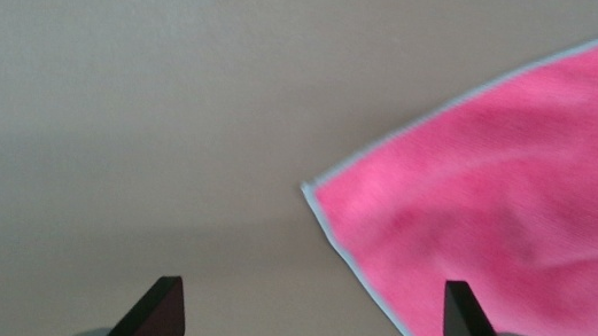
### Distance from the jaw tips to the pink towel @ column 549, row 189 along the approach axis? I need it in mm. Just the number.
117

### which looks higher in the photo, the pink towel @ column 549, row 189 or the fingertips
the pink towel @ column 549, row 189

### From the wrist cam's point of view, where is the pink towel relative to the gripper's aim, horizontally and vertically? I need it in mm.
140 right / 7 up

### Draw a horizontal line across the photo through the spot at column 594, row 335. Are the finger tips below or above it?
above

